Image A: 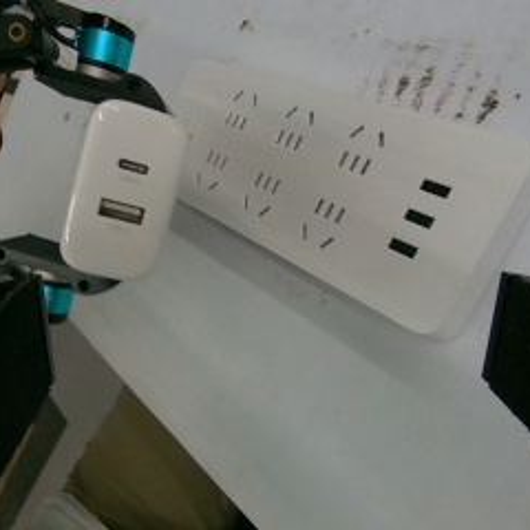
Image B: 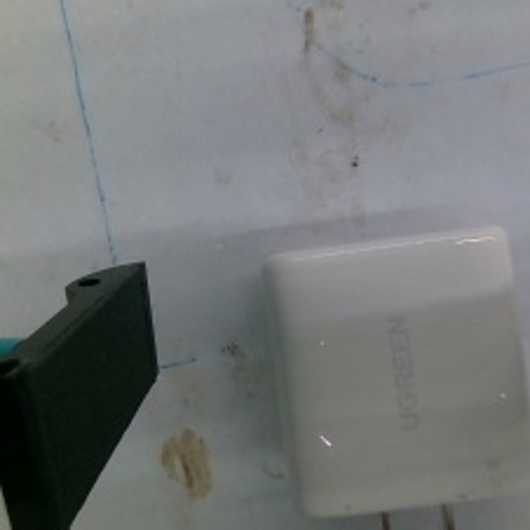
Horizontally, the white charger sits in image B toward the right.
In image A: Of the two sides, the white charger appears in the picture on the left.
